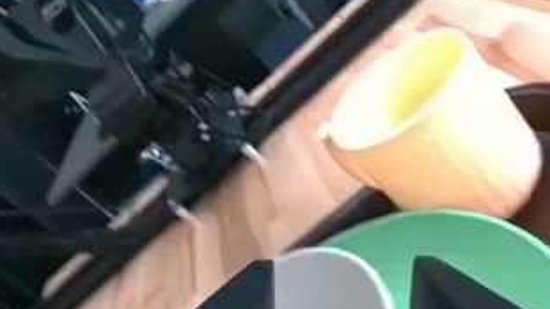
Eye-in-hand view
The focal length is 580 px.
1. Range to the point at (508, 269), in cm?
24.6 cm
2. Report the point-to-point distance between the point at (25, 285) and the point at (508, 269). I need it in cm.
69.2 cm
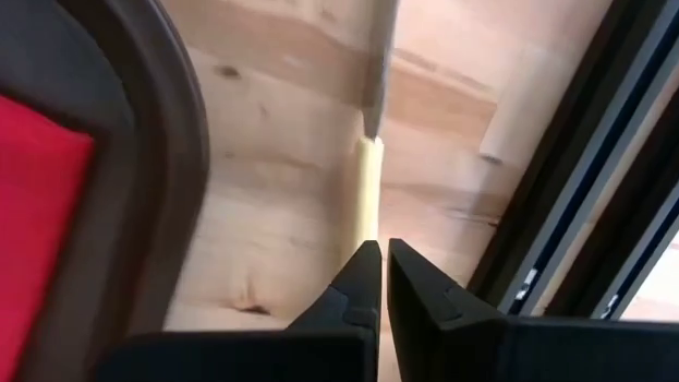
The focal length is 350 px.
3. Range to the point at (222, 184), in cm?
12.2 cm
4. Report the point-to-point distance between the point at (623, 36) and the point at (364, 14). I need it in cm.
9.6 cm
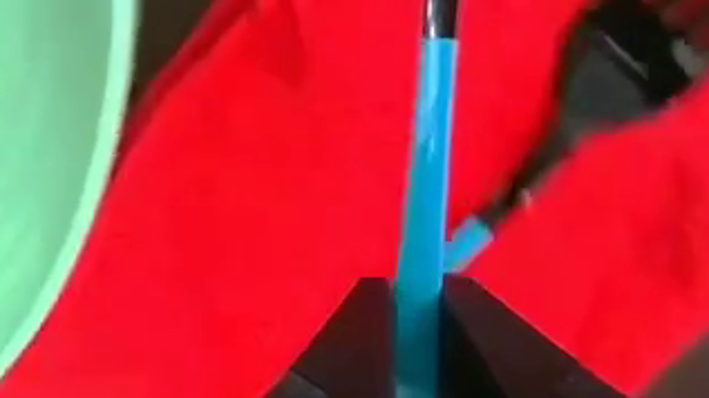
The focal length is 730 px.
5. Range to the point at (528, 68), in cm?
14.5 cm
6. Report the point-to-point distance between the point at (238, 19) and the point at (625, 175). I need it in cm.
8.5 cm
